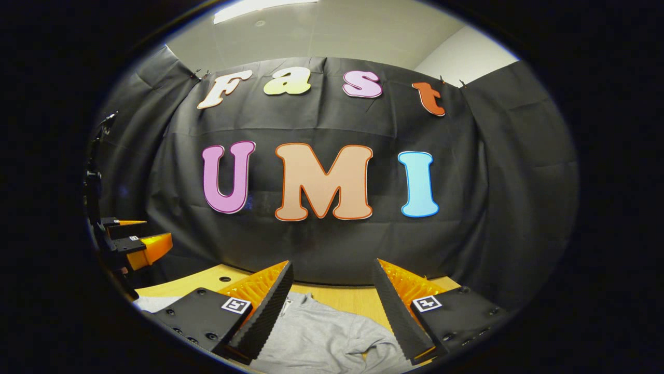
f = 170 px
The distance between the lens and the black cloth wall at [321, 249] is 590mm.
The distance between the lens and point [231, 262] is 600mm.
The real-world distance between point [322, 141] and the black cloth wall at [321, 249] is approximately 465mm.
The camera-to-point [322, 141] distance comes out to 624mm.
